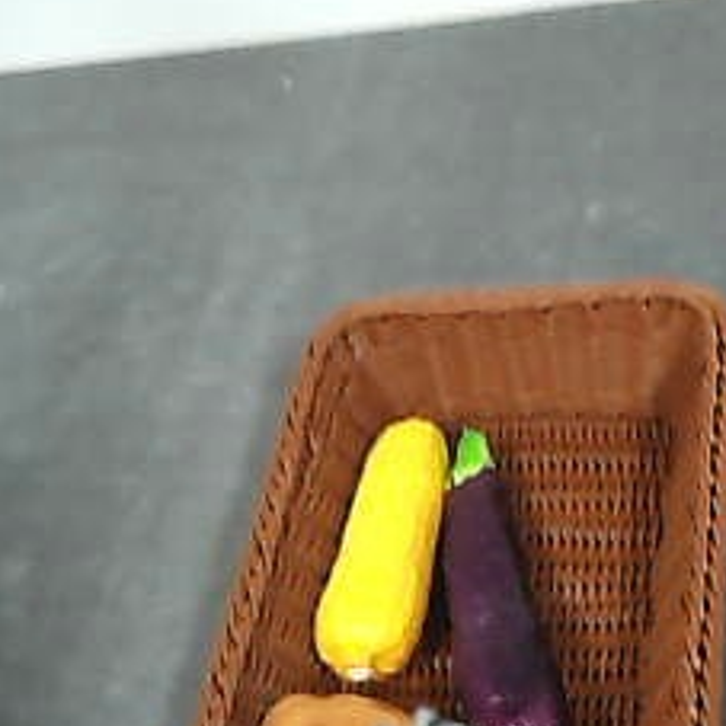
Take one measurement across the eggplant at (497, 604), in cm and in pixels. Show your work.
Actual span ≈ 3.2 cm
Opposite edges: (448, 619), (528, 595)
Span in pixels = sqrt((528 - 448)^2 + (619 - 595)^2) = 84 px
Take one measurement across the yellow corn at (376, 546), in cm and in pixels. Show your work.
Actual span ≈ 3.8 cm
Opposite edges: (344, 536), (432, 565)
Span in pixels = sqrt((432 - 344)^2 + (565 - 536)^2) = 93 px
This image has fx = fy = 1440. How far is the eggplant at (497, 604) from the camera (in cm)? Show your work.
Distance = focal length * actual span / span in pixels = 1440 * 3.2 / 84 = 54.9 cm
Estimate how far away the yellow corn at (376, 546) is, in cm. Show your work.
Distance = focal length * actual span / span in pixels = 1440 * 3.8 / 93 = 58.8 cm
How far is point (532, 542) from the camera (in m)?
0.617
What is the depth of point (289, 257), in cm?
78.4
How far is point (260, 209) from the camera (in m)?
0.814
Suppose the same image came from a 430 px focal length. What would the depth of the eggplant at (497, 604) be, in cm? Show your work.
Distance = focal length * actual span / span in pixels = 430 * 3.2 / 84 = 16.4 cm
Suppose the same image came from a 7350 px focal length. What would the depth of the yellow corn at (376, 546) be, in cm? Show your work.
Distance = focal length * actual span / span in pixels = 7350 * 3.8 / 93 = 300.3 cm
